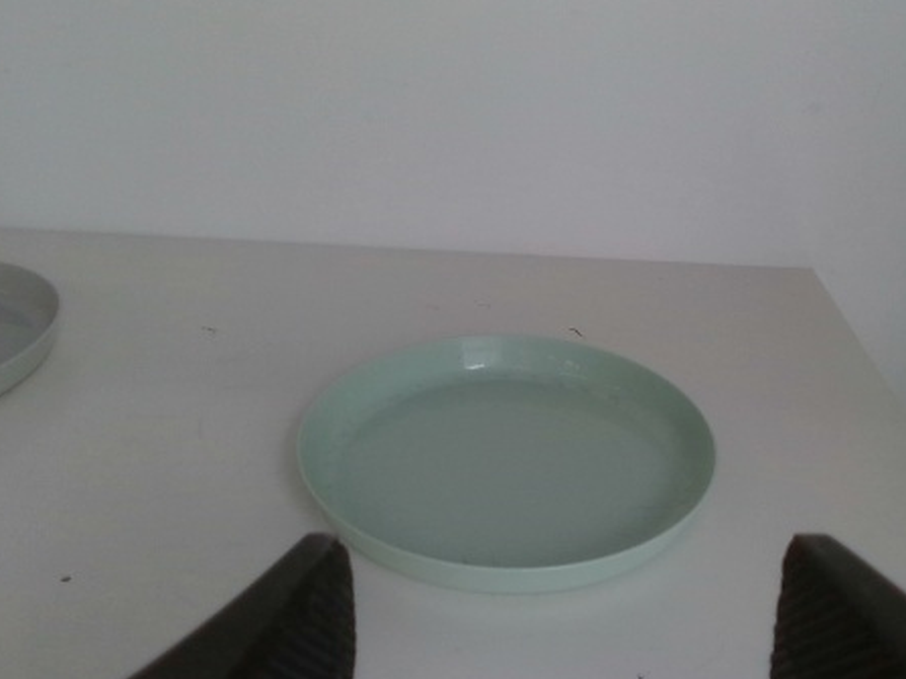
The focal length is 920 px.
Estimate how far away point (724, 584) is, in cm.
35.9
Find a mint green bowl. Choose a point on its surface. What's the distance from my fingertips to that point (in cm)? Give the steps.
Where the fingertips would meet: pixel (574, 592), depth ≈ 11.9 cm
Mint green bowl: pixel (507, 455), depth ≈ 42.8 cm
Forward = object depth - fingertip depth = 42.8 - 11.9 = 30.9 cm
Right of the fingertips ≈ -1.4 cm
Down from the fingertips ≈ 1.8 cm
Distance = √(forward² + right² + down²) = √(30.9² + (-1.4)² + 1.8²) = 31.0 cm
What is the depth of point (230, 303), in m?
0.560
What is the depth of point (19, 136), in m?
0.620
